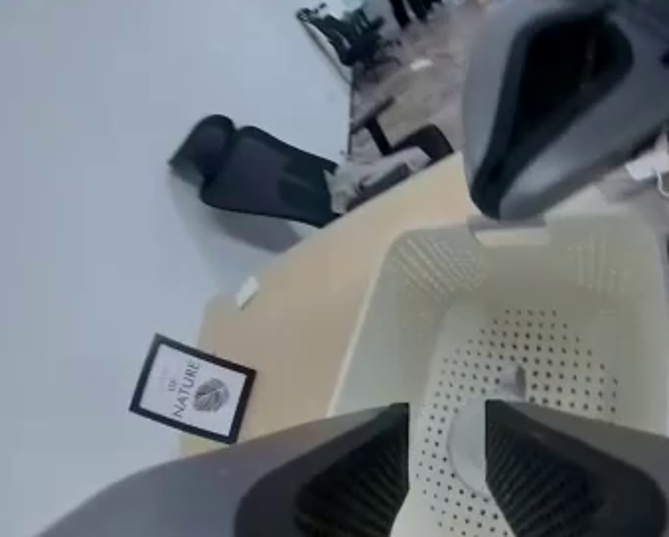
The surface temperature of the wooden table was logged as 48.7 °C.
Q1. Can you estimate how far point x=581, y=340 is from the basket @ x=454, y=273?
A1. 165 mm or so.

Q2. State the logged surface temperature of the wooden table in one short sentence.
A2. The wooden table's surface temperature was logged as 48.7 °C.

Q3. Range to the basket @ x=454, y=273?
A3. The camera is 317 mm from the basket @ x=454, y=273.

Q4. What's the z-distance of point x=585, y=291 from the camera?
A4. Depth: 240 mm.

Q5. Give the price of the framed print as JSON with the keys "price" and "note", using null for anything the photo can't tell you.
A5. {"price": null, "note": "The photo does not show what the framed print cost."}

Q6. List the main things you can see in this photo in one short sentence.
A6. A pale perforated basket, a framed print, black office chairs, a light wood table and parts of a grey and black gripper are in view.

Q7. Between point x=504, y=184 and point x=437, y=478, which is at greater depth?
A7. The farther one is point x=437, y=478.

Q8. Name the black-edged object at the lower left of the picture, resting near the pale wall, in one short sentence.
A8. It is a framed print with the word NATURE and a leaf-like design.

